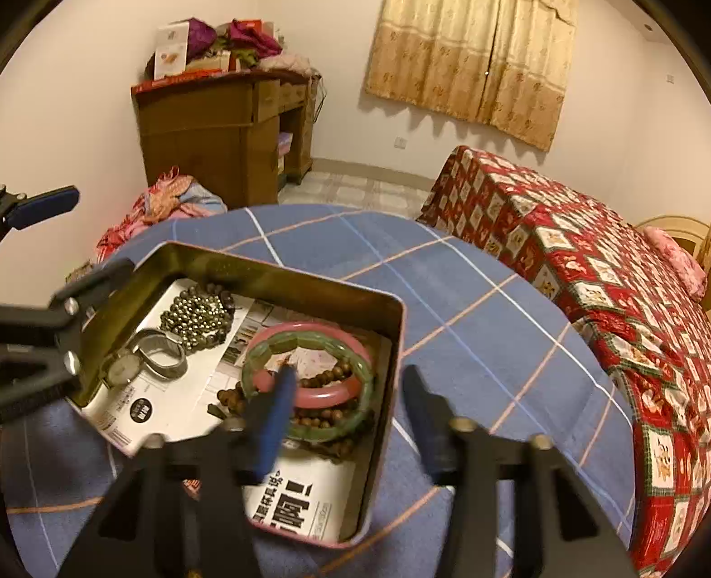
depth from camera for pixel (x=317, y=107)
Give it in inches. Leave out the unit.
68.4

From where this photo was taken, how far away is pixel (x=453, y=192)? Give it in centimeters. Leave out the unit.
115.9

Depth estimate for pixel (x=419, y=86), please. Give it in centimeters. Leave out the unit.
155.4

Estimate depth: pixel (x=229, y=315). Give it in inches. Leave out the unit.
7.8

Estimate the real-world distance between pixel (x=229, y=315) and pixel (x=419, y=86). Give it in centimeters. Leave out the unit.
207.0

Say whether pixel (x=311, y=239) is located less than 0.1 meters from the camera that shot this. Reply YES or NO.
NO

